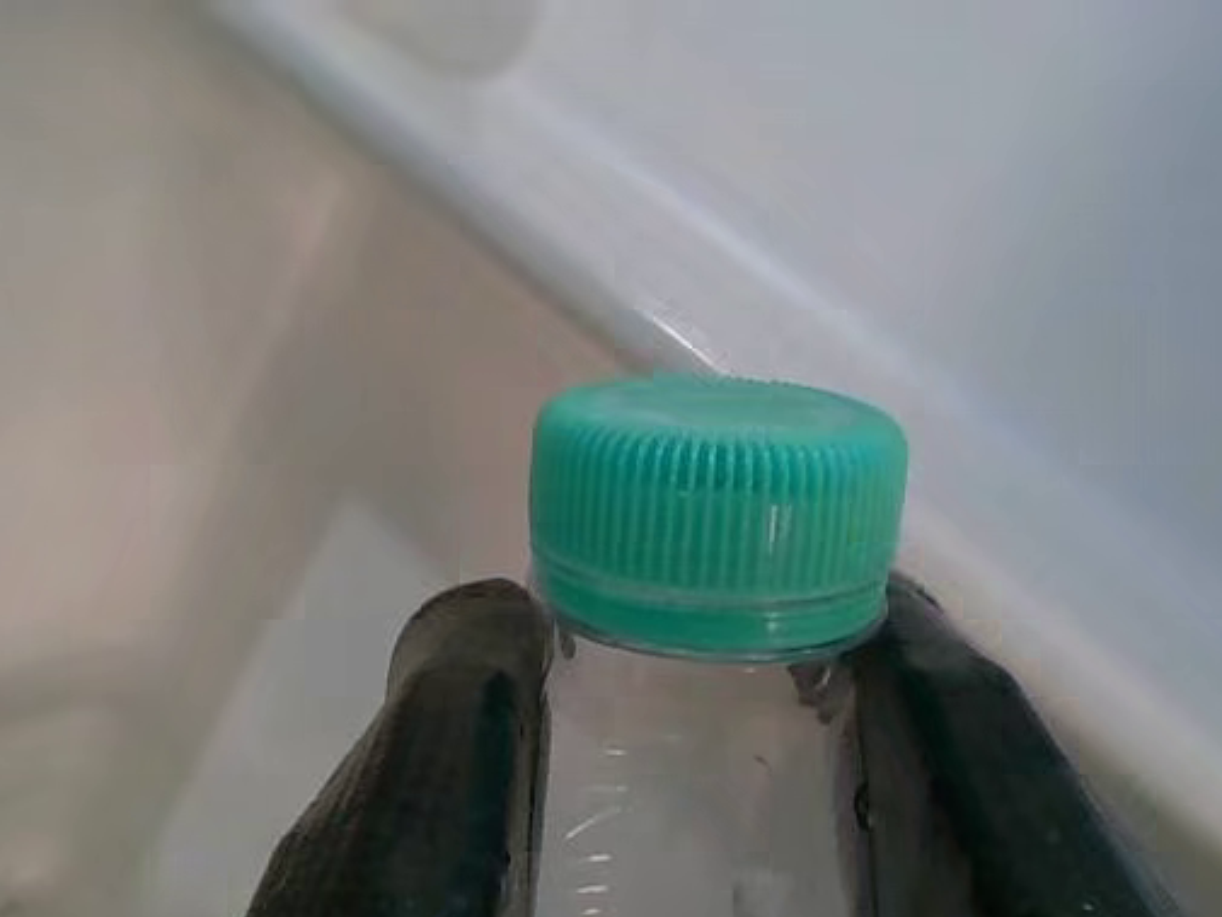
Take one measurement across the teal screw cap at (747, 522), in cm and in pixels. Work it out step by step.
Actual span ~ 3.0 cm
Opposite edges: (529, 504), (898, 535)
Span in the image = sqrt((898 - 529)**2 + (535 - 504)**2) = 370 px
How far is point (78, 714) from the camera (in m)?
0.310
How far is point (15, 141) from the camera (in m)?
0.196
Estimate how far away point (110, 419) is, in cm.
25.3
